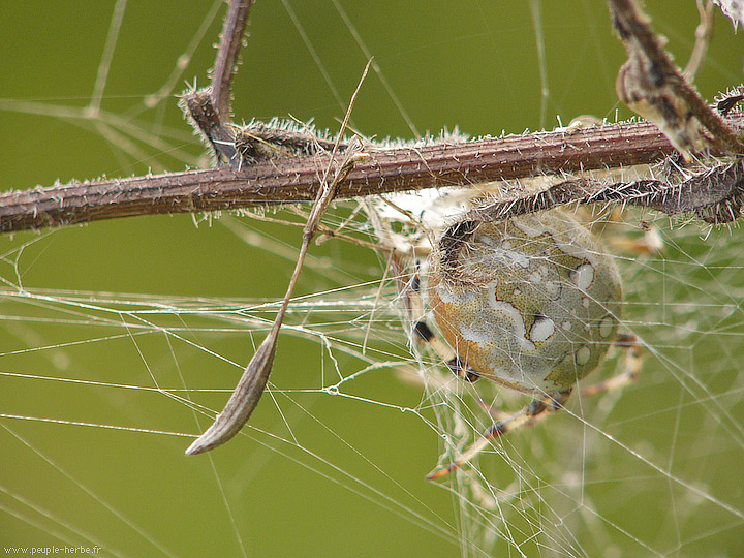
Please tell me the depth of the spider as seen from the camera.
It's about 60 millimeters away.
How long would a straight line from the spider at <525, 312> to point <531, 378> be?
Approximately 5 millimeters.
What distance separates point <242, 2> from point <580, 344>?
About 32 millimeters, straight-line.
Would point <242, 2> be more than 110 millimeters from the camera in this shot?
no
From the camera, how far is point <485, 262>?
Depth: 60 millimeters.
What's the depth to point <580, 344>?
Close to 61 millimeters.
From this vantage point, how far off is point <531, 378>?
The depth is 61 millimeters.
